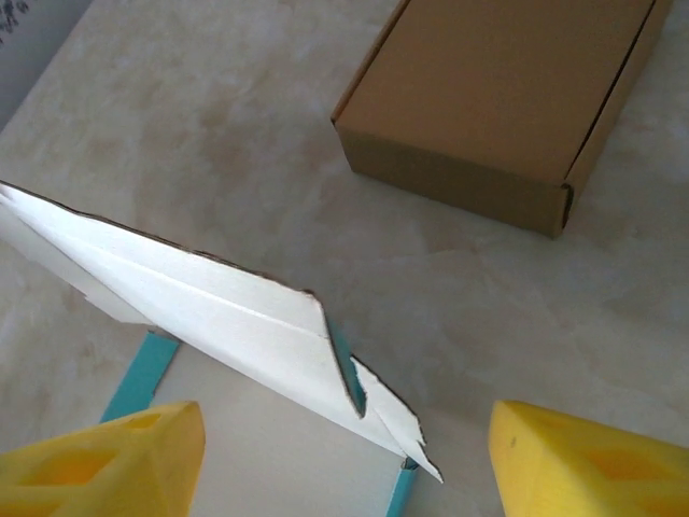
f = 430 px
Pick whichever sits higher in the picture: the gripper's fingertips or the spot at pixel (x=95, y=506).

the gripper's fingertips

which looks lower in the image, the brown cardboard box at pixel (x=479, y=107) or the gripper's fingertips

the gripper's fingertips

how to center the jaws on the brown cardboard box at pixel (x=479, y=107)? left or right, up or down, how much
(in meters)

right by 0.076, up by 0.048

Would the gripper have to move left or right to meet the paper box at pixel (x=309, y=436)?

left

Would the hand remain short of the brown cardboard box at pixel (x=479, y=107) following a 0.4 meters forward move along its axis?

no

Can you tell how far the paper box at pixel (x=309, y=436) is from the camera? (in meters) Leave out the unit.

0.259

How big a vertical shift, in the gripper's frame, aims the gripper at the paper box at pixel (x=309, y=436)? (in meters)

down by 0.136

